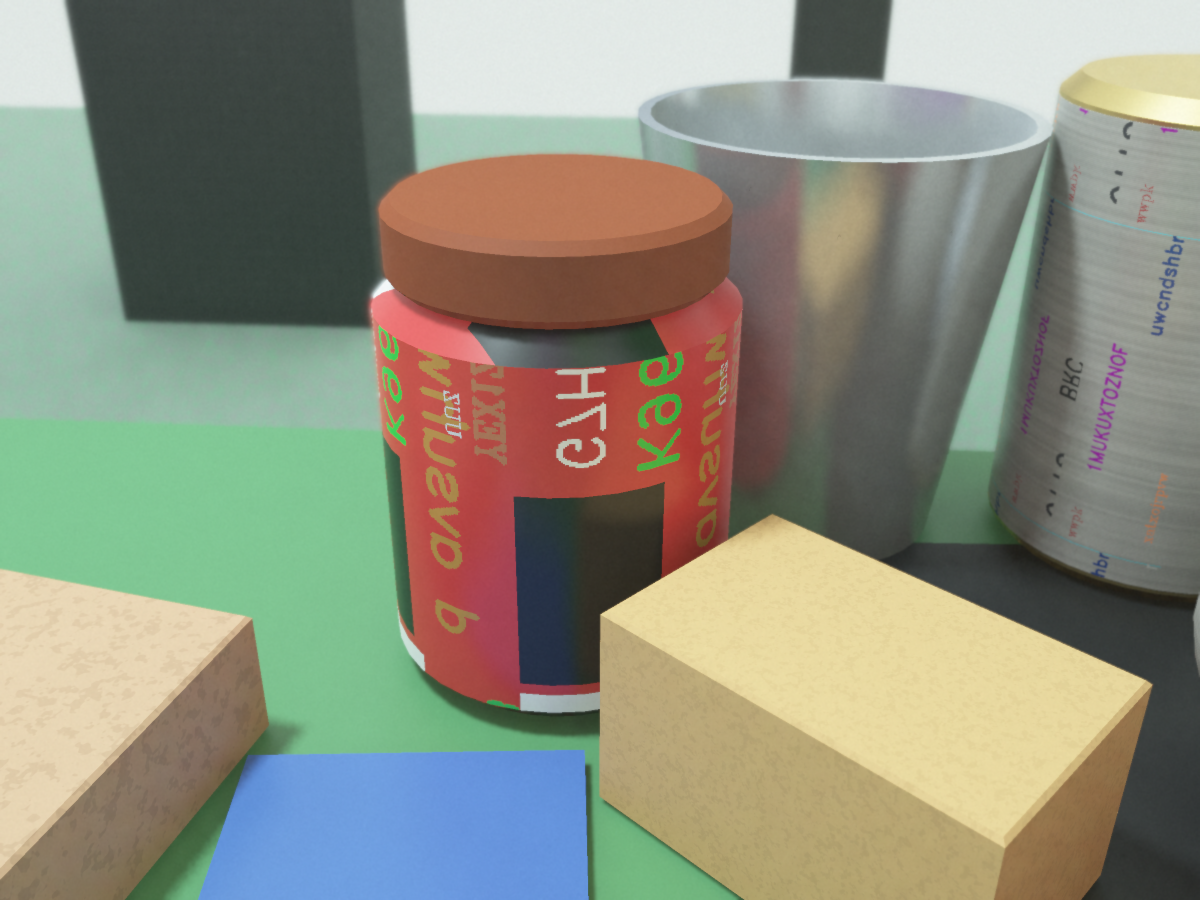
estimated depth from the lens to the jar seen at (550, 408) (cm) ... 19.5
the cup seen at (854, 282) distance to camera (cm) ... 23.8
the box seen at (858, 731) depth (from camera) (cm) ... 16.7
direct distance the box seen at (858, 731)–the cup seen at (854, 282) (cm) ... 10.3
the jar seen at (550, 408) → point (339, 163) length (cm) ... 230.0
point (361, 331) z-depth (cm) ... 251.3
